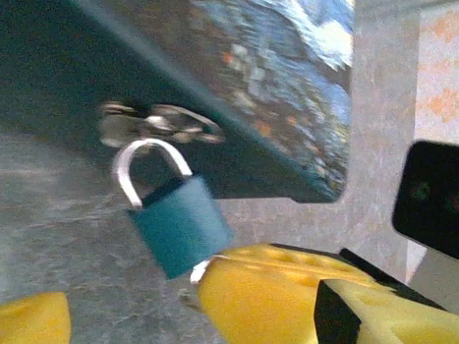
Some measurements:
Q1. fingers to the padlock @ (181, 223) how far
(1) 4.1 cm
(2) 2.5 cm
A1. 2

